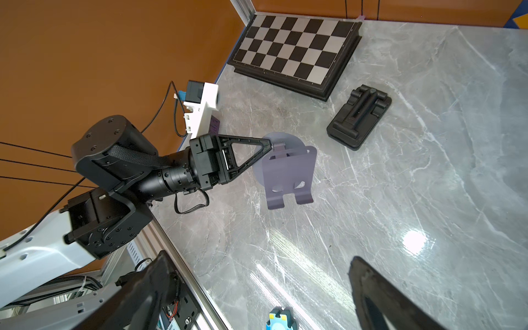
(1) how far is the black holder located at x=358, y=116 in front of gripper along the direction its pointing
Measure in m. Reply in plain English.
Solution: Looks like 0.287 m.
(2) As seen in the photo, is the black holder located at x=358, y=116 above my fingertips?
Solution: Yes.
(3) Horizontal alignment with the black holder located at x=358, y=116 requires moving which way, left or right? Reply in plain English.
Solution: It's right for the black holder located at x=358, y=116.
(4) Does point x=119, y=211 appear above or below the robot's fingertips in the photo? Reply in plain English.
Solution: Point x=119, y=211 appears above the robot's fingertips in the photo.
